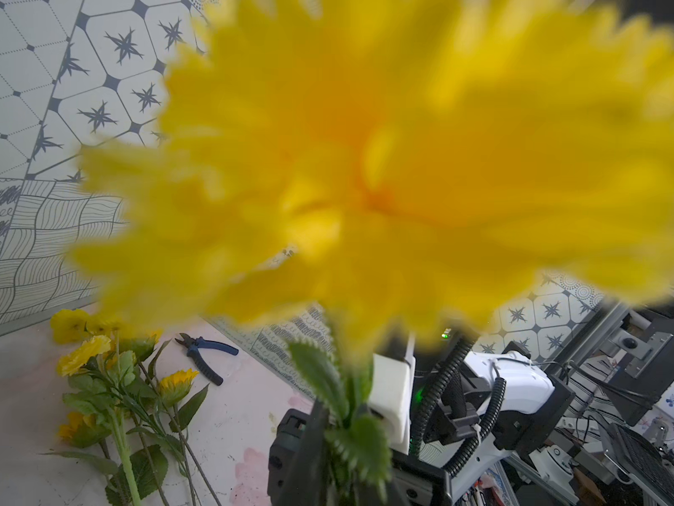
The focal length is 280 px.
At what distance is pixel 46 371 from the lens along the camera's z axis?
1.592 ft

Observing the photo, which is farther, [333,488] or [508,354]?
[508,354]

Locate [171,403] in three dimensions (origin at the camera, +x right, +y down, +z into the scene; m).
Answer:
(-0.302, 0.257, 0.528)

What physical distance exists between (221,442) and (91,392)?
0.24m

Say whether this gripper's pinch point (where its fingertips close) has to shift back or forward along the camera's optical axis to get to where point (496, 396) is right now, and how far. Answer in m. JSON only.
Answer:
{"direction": "forward", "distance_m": 0.201}

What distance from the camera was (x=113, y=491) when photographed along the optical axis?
411mm

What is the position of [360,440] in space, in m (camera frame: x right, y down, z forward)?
(0.006, 0.045, 0.074)

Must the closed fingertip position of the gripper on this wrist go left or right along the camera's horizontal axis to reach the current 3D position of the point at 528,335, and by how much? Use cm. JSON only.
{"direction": "right", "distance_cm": 48.6}

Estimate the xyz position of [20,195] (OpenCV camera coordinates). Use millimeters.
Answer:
(-468, -80, 422)

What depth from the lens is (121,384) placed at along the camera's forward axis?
0.45m

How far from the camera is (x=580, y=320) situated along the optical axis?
693 mm

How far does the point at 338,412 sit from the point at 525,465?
1.48 meters

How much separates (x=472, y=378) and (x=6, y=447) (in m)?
0.60

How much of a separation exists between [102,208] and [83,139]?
14.9 centimetres

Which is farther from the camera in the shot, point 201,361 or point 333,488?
point 201,361

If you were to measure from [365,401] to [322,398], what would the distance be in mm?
13

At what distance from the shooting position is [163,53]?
1.604 feet

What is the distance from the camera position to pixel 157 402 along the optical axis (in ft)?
1.57

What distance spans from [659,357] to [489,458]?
19.17 inches

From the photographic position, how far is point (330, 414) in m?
0.08

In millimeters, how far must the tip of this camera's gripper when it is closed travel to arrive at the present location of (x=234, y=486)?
558

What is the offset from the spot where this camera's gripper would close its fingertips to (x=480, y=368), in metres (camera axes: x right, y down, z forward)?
(0.164, 0.076, 0.231)

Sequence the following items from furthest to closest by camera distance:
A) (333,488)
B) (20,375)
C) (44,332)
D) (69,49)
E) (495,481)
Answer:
(495,481)
(44,332)
(20,375)
(69,49)
(333,488)

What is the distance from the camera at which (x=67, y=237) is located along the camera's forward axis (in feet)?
1.74

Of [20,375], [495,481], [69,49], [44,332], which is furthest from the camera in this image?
[495,481]

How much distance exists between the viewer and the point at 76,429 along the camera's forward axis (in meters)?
0.41

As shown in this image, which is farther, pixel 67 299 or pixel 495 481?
pixel 495 481
